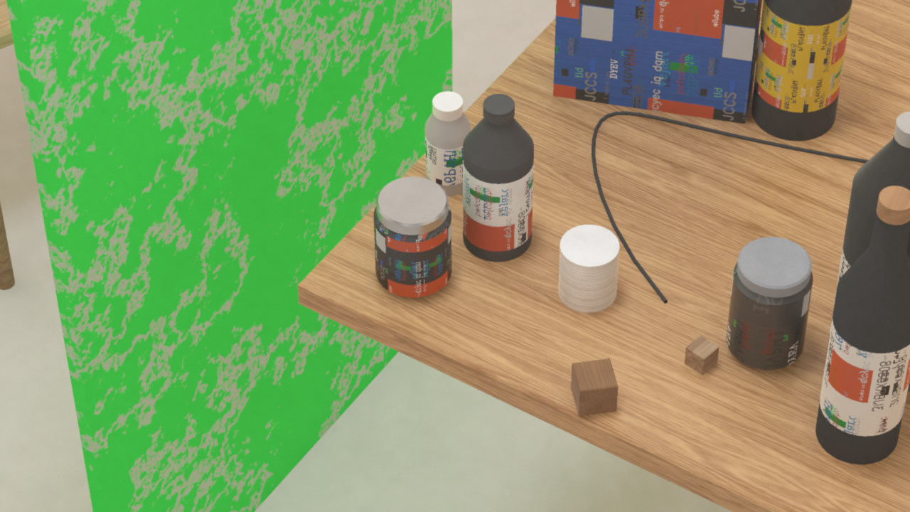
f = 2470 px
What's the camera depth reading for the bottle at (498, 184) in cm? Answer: 237 centimeters
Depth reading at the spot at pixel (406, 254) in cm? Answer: 236 centimeters
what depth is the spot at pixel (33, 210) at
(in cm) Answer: 369 centimeters
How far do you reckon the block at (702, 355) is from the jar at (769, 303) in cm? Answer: 9 centimeters
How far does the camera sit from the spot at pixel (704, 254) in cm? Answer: 245 centimeters
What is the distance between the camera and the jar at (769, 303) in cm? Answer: 227 centimeters
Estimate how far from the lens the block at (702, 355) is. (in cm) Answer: 233 centimeters
